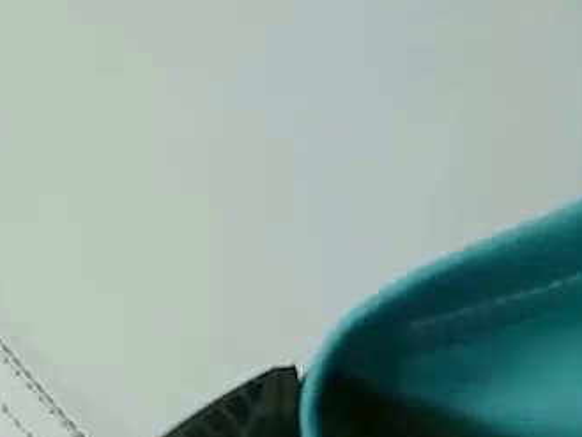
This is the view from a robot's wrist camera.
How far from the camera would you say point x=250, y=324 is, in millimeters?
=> around 524 millimeters
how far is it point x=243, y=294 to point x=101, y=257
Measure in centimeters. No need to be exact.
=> around 10 centimeters
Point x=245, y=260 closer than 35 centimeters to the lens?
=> no
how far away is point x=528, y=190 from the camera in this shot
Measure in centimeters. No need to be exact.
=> around 48 centimeters
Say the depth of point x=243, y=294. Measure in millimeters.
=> around 522 millimeters
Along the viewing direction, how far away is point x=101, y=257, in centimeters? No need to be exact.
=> around 54 centimeters
